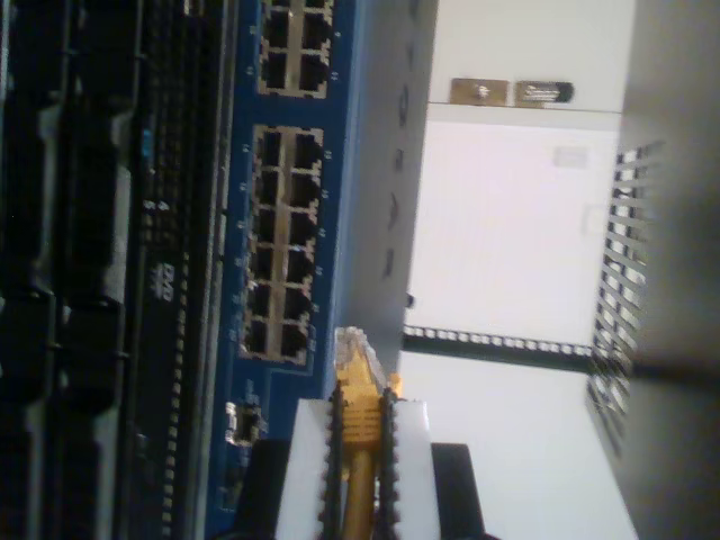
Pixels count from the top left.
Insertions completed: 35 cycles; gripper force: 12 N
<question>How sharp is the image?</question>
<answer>The image is somewhat soft and grainy, with fine details blurred.</answer>
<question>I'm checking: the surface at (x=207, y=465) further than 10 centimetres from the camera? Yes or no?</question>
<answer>yes</answer>
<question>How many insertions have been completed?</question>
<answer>35 insertion cycles have been completed.</answer>
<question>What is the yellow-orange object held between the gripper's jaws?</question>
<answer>It is a network cable with a clear plastic plug on its end.</answer>
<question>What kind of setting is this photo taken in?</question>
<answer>An equipment rack or cabinet</answer>
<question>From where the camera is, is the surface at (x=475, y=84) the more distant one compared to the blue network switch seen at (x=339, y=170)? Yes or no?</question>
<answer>yes</answer>
